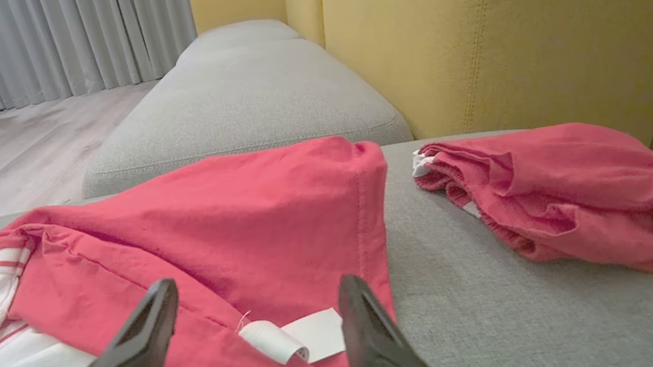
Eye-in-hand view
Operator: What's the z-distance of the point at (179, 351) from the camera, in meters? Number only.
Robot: 0.162
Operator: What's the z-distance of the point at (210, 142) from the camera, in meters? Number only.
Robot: 0.625
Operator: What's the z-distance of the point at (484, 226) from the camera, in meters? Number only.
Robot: 0.285
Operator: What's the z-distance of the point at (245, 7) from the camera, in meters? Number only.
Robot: 2.712
